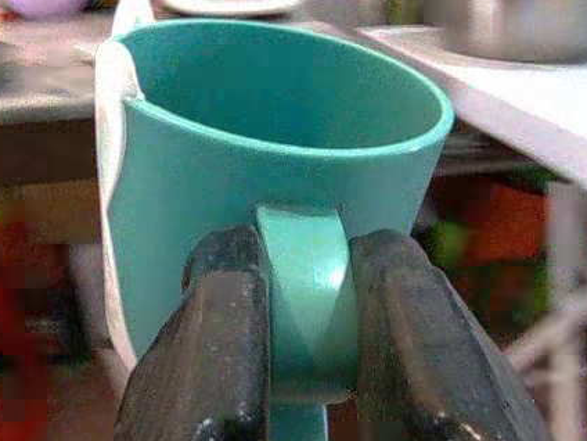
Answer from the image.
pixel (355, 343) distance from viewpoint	3.3 inches.
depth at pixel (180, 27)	5.6 inches.
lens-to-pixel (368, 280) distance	3.2 inches.
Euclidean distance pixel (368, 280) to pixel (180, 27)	3.6 inches.
